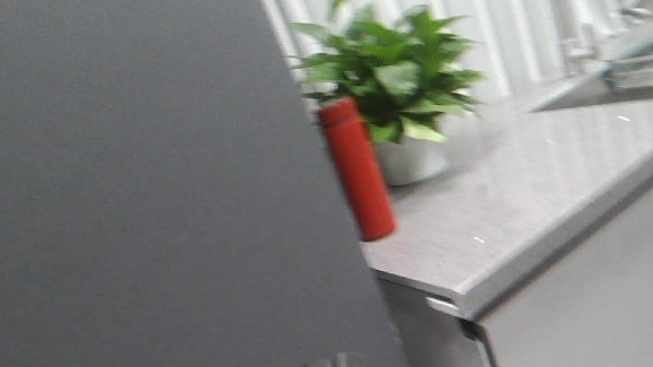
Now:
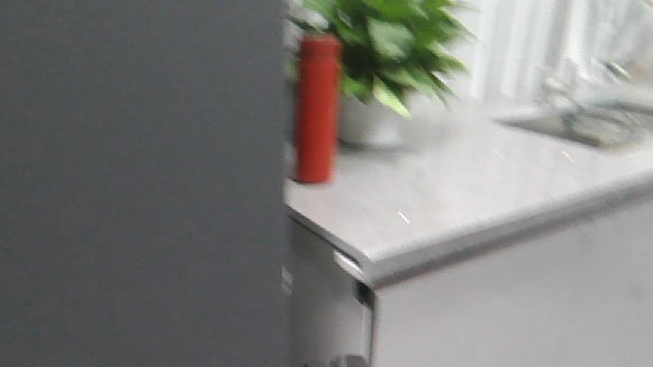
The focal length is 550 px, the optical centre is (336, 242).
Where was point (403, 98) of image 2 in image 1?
[434, 126]
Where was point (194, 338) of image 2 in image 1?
out of view
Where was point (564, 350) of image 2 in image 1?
out of view
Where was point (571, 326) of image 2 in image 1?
out of view
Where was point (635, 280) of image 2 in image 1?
out of view
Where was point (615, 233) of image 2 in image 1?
out of view
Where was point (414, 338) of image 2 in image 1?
[535, 353]
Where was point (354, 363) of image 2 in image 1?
on the gripper
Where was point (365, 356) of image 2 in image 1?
out of view
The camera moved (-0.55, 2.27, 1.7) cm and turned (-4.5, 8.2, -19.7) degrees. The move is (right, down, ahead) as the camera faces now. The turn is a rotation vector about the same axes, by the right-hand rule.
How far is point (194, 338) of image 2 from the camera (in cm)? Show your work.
Match in image 1: out of view, so can't triangulate
Depth ≈ 52.2 cm
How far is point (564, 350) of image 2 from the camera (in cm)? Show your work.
Match in image 1: out of view, so can't triangulate
Depth ≈ 117.1 cm
